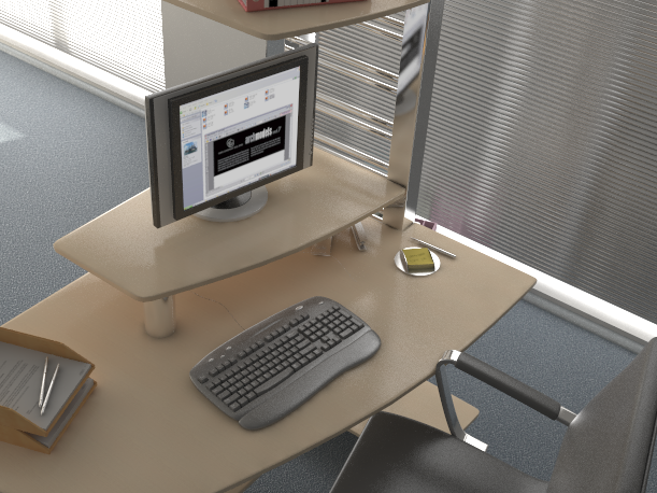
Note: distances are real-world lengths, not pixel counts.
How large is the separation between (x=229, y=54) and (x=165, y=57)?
43cm

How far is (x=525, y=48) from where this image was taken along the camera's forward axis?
337cm

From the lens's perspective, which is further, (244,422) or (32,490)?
(244,422)

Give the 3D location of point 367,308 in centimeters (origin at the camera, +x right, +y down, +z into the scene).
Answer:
(10, 17, 256)

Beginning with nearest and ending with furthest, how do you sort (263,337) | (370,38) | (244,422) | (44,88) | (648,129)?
1. (244,422)
2. (263,337)
3. (648,129)
4. (370,38)
5. (44,88)

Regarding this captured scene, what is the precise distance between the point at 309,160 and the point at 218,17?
0.61 m

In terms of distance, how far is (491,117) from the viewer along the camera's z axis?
3.59 m

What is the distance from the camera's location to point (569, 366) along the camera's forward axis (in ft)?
11.4

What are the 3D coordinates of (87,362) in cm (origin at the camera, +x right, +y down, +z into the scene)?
(-56, 27, 223)

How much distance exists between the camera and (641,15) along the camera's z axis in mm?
3058

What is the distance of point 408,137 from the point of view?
2662 millimetres

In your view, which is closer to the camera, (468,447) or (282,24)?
(282,24)

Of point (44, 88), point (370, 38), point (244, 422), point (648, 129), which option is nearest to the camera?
point (244, 422)

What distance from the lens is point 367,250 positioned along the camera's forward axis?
2764 millimetres

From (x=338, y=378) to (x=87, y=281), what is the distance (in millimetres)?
753

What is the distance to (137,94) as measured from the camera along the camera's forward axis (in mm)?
4828

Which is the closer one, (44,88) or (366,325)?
(366,325)

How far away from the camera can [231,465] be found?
211 centimetres

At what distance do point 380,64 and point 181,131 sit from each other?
1.64 metres

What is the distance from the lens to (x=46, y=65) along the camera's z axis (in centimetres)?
507

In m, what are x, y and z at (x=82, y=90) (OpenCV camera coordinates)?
(-1.27, -0.80, 4.93)

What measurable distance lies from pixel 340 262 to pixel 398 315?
27cm

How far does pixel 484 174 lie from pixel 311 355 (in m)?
1.61
